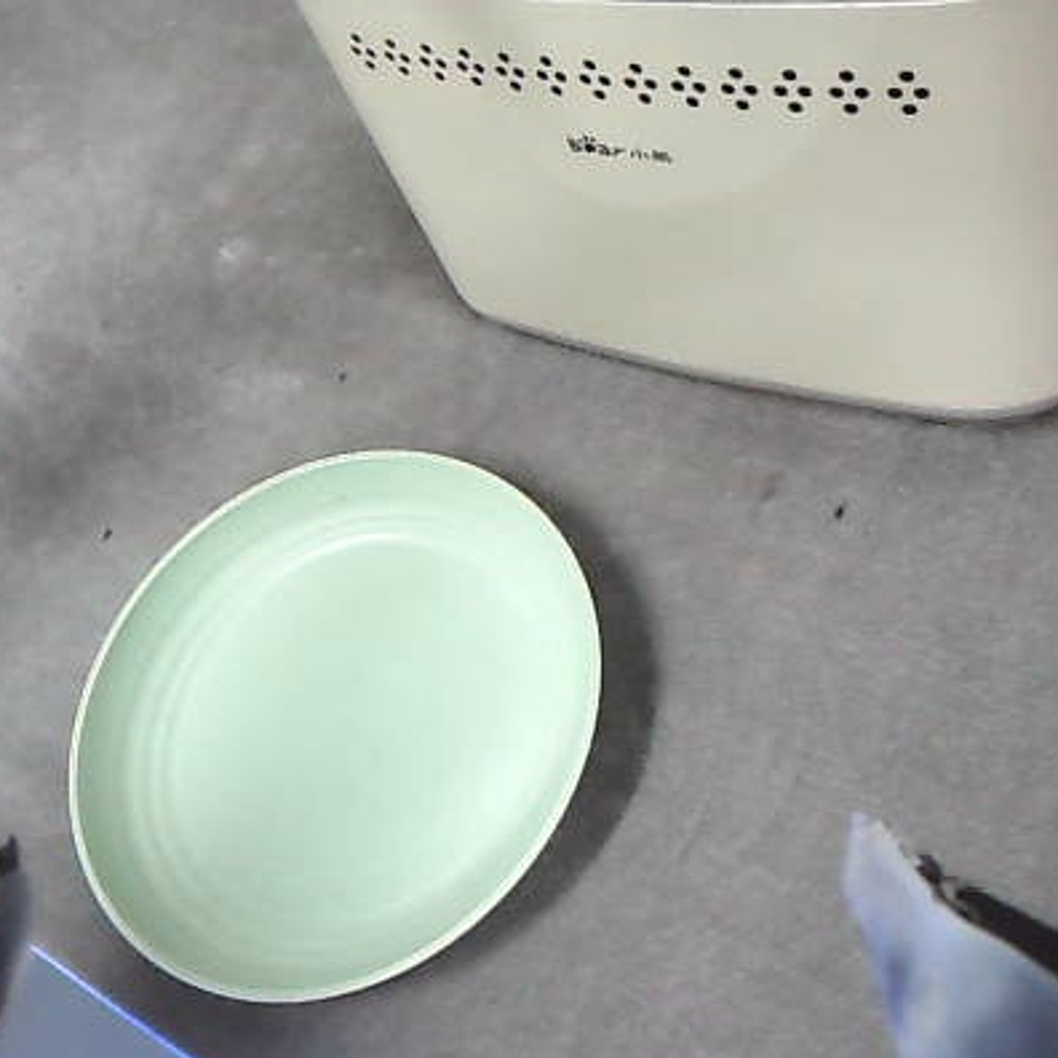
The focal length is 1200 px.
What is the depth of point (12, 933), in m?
0.12
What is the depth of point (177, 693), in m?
0.46
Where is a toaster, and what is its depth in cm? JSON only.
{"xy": [923, 207], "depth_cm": 30.1}
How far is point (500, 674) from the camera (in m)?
0.41
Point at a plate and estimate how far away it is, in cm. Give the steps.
Location: (340, 706)
Endpoints: (125, 935), (544, 515)
Apparent span = √((544 − 125)² + (935 − 515)²) = 593 px
Real span ≈ 19.7 cm
Distance from the camera = focal length × real span / apparent span = 1200 × 19.7 / 593 = 39.9 cm
